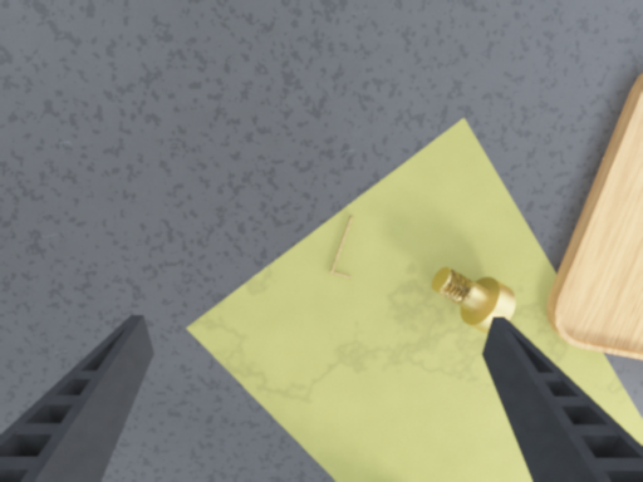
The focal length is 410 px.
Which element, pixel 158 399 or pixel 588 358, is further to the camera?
pixel 588 358

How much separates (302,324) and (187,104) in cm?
16.9

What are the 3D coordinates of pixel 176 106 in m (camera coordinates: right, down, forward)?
(-0.090, -0.084, 0.255)

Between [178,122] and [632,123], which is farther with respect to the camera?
[632,123]

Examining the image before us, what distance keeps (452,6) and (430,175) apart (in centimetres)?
10.6

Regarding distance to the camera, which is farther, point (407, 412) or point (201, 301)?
point (407, 412)

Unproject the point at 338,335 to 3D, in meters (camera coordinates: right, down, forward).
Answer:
(0.013, 0.071, 0.308)

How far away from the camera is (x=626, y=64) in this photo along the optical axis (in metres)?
0.281

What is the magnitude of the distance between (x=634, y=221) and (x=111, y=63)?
0.379 m

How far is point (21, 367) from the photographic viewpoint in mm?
286

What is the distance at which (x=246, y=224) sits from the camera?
279 millimetres

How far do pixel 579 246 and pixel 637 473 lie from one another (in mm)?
263

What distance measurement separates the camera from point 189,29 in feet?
0.802

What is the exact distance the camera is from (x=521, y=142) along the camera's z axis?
28.7 centimetres

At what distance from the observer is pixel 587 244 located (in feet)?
1.015

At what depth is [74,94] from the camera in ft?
0.808

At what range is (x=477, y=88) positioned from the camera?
0.273m
